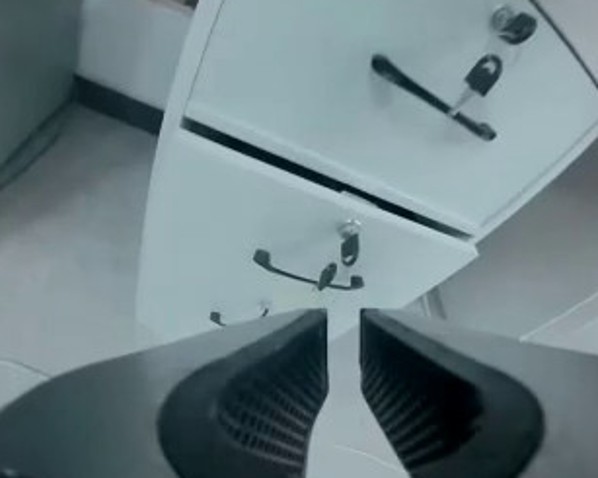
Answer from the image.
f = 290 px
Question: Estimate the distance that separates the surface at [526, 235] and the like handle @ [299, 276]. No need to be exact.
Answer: roughly 0.70m

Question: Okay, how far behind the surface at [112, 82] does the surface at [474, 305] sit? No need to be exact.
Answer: roughly 0.15m

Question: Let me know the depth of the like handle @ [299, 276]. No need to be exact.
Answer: roughly 0.31m

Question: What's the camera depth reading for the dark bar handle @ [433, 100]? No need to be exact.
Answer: roughly 0.15m

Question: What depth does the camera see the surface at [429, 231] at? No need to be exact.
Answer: roughly 0.26m

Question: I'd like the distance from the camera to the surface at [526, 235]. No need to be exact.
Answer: roughly 0.66m

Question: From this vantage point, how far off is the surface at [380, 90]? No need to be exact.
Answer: roughly 0.16m

